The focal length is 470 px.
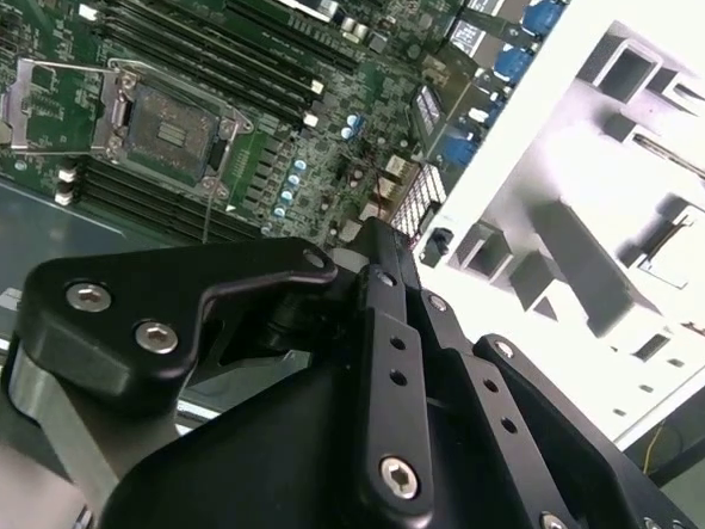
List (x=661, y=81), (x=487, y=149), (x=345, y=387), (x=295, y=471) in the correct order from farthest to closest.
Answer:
(x=661, y=81)
(x=487, y=149)
(x=345, y=387)
(x=295, y=471)

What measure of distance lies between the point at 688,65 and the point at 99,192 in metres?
0.429

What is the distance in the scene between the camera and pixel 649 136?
1.042 ft

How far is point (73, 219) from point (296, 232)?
172mm

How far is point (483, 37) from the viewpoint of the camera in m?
0.302

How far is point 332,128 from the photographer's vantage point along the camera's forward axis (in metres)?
0.333

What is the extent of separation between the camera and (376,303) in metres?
0.107

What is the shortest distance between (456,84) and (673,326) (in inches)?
14.00

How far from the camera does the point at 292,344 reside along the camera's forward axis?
0.359 feet

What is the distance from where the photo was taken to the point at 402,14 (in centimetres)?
29.4

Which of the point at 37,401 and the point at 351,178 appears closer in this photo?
the point at 37,401

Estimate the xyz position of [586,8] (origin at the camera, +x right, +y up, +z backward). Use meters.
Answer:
(0.078, 0.086, -0.158)

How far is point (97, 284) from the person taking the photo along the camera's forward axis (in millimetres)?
74

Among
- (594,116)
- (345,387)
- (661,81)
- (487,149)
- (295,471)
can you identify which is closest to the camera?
(295,471)

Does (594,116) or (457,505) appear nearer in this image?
(457,505)

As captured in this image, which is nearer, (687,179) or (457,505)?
(457,505)

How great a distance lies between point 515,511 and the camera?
0.065 m

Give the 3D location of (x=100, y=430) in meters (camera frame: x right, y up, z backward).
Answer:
(-0.035, -0.023, -0.064)

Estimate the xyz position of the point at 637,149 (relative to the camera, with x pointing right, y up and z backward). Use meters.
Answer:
(0.209, 0.084, -0.346)

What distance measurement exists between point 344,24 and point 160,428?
0.756 ft

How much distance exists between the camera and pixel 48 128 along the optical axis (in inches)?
13.32

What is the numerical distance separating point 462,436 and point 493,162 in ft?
0.424

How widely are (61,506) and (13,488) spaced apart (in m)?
0.041
